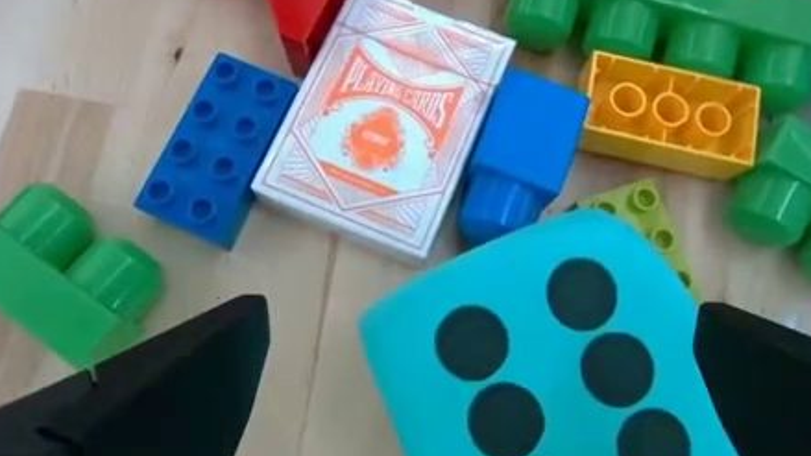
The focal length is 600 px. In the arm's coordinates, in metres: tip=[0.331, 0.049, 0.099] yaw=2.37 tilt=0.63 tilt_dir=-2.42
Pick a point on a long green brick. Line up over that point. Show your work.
Long green brick: pixel (677, 17)
Where the gripper would land: (466, 337)
Gap right in the image ≈ 0.089 m
Gap up in the image ≈ 0.124 m
Image right, in the arm's axes = (cos(yaw), sin(yaw)) = (cos(2.37), sin(2.37)) = (-0.717, 0.697)
Image up, in the arm's axes = (-sin(yaw), cos(yaw)) = (-0.697, -0.717)
Move = gap right × image right + gap up × image up = 0.089 × (-0.717, 0.697) + 0.124 × (-0.697, -0.717) = (-0.150, -0.027) m
New position = tip + move = (0.331, 0.049) + (-0.150, -0.027) = (0.181, 0.022) m
Length of the move = √((-0.150)² + (-0.027)²) = 0.152 m
Lined up already (within 0.02 m)? 0.152 ≥ 0.02, so no
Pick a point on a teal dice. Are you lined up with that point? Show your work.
Teal dice: pixel (549, 377)
Where the gripper would land: (466, 337)
Gap right in the image ≈ 0.020 m
Gap up in the image ≈ -0.009 m
Image right, in the arm's axes = (cos(yaw), sin(yaw)) = (cos(2.37), sin(2.37)) = (-0.717, 0.697)
Image up, in the arm's axes = (-sin(yaw), cos(yaw)) = (-0.697, -0.717)
Move = gap right × image right + gap up × image up = 0.020 × (-0.717, 0.697) + (-0.009) × (-0.697, -0.717) = (-0.008, 0.020) m
New position = tip + move = (0.331, 0.049) + (-0.008, 0.020) = (0.323, 0.069) m
Length of the move = √((-0.008)² + 0.020²) = 0.022 m
Lined up (within 0.02 m)? 0.022 ≥ 0.02, so no
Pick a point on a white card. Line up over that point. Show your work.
White card: pixel (385, 113)
Where the gripper would land: (466, 337)
Gap right in the image ≈ -0.021 m
Gap up in the image ≈ 0.084 m
Image right, in the arm's axes = (cos(yaw), sin(yaw)) = (cos(2.37), sin(2.37)) = (-0.717, 0.697)
Image up, in the arm's axes = (-sin(yaw), cos(yaw)) = (-0.697, -0.717)
Move = gap right × image right + gap up × image up = -0.021 × (-0.717, 0.697) + 0.084 × (-0.697, -0.717) = (-0.043, -0.075) m
New position = tip + move = (0.331, 0.049) + (-0.043, -0.075) = (0.288, -0.026) m
Length of the move = √((-0.043)² + (-0.075)²) = 0.086 m
Lined up already (within 0.02 m)? 0.086 ≥ 0.02, so no
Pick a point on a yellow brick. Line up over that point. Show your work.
Yellow brick: pixel (673, 111)
Where the gripper would land: (466, 337)
Gap right in the image ≈ 0.085 m
Gap up in the image ≈ 0.087 m
Image right, in the arm's axes = (cos(yaw), sin(yaw)) = (cos(2.37), sin(2.37)) = (-0.717, 0.697)
Image up, in the arm's axes = (-sin(yaw), cos(yaw)) = (-0.697, -0.717)
Move = gap right × image right + gap up × image up = 0.085 × (-0.717, 0.697) + 0.087 × (-0.697, -0.717) = (-0.122, -0.003) m
New position = tip + move = (0.331, 0.049) + (-0.122, -0.003) = (0.209, 0.046) m
Length of the move = √((-0.122)² + (-0.003)²) = 0.122 m
Lined up already (within 0.02 m)? 0.122 ≥ 0.02, so no
